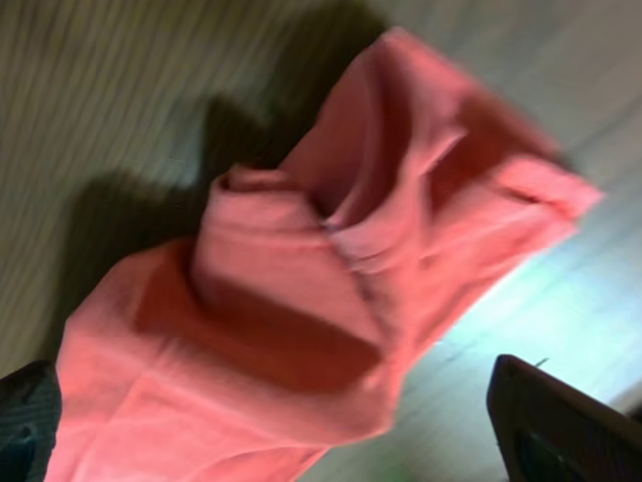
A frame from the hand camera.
Approach-axis distance from fingertips to the red fabric near (251, 333), please.
54mm from the fingertips.

how far is the red fabric near (251, 333) off the gripper centerline, left or right?
From here, 7mm to the left.

